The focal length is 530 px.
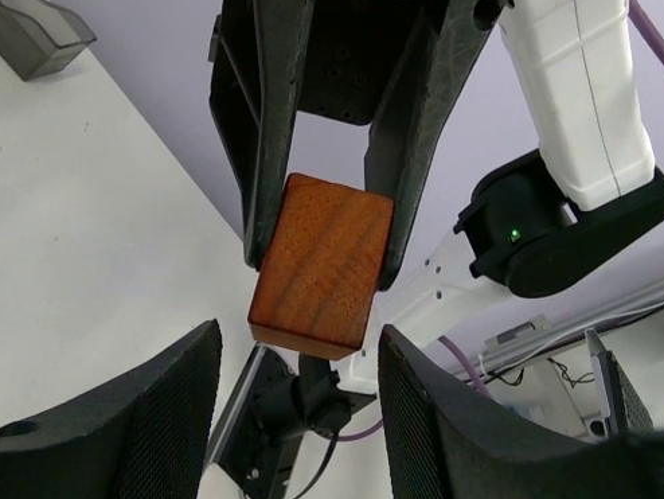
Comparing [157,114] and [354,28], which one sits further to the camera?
[157,114]

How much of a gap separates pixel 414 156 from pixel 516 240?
26.3 centimetres

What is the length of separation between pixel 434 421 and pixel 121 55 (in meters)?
0.78

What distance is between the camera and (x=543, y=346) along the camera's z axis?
31.58 inches

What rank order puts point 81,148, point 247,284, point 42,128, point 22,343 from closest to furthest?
point 22,343
point 42,128
point 81,148
point 247,284

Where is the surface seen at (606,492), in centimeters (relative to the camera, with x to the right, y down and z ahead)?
(2.0, 1.8, 3.8)

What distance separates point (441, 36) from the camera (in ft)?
0.46

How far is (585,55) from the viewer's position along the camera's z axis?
28.2cm

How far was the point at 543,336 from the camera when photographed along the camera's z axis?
0.81m

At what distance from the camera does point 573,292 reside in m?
0.80

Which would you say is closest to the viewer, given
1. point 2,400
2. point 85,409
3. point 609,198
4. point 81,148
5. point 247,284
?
point 85,409

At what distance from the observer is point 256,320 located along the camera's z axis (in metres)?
0.13

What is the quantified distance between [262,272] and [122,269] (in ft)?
1.52

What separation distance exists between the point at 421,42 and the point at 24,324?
1.335ft

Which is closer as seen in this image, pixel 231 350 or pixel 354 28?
pixel 354 28

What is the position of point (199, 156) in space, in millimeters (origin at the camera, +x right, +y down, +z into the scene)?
(-197, -138, 781)

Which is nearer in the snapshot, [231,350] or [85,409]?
[85,409]

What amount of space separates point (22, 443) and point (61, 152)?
1.873 ft

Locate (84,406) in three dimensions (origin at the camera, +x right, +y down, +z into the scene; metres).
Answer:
(-0.041, 0.026, 0.084)

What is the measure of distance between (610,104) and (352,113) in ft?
0.63

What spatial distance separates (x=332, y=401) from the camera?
20.92 inches

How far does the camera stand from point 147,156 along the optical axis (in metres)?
0.69

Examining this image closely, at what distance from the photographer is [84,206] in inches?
21.51
